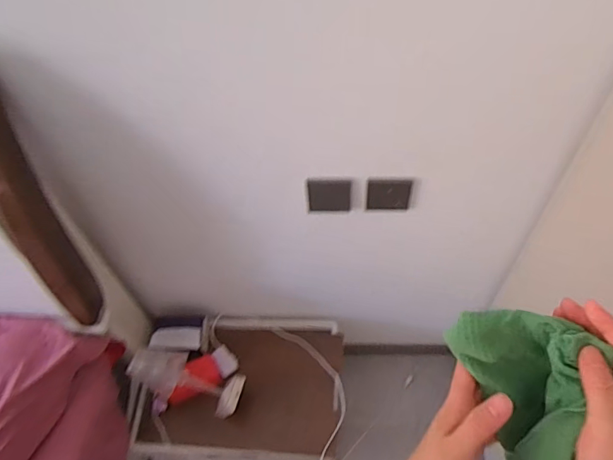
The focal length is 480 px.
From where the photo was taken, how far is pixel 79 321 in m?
1.066

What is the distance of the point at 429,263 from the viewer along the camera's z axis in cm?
124.8

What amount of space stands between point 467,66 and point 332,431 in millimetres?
914

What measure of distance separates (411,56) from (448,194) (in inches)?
13.35

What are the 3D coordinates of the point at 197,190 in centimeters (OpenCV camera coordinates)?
(-27.6, -9.9, 123.2)

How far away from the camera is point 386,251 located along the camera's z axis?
1282 millimetres

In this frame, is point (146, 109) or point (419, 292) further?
point (419, 292)

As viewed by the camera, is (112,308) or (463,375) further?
(112,308)

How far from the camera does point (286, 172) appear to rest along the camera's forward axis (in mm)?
1228

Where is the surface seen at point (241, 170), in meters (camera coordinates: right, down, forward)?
(-0.163, -0.149, 1.226)

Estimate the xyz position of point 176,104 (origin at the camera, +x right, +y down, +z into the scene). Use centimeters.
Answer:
(-27.4, -26.4, 103.4)

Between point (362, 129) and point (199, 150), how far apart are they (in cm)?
38.7

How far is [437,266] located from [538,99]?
46.9cm

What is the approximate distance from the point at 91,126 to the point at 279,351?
0.722 metres

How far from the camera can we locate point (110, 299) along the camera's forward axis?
1.087 metres

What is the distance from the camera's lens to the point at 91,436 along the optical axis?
106.4 cm

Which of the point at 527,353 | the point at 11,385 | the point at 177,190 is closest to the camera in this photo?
the point at 527,353

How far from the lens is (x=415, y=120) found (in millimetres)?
1087

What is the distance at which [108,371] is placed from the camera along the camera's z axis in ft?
3.713

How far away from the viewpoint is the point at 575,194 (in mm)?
809

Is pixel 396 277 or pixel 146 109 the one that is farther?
pixel 396 277

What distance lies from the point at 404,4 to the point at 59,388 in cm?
108.7

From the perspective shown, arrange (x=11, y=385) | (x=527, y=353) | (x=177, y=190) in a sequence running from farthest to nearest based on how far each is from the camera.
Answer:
(x=177, y=190), (x=11, y=385), (x=527, y=353)
